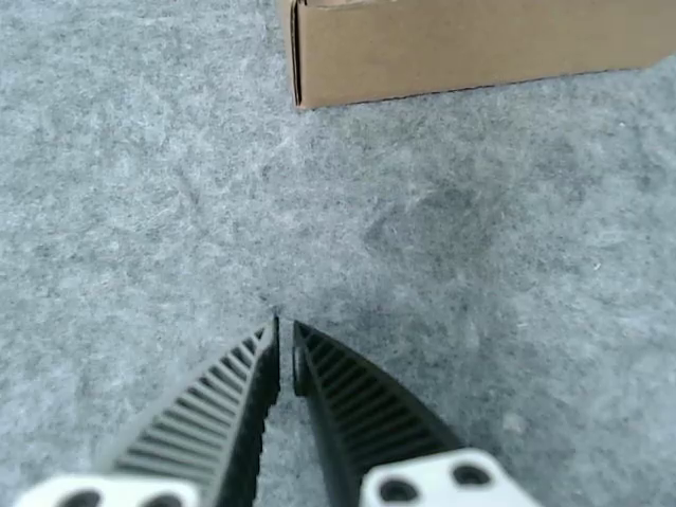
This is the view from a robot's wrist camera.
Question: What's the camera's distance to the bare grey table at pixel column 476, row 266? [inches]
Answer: 5.9 in

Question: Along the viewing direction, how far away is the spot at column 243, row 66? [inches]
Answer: 6.7 in

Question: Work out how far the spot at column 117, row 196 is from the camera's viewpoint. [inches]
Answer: 6.3 in

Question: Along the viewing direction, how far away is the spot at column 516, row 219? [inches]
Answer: 6.1 in

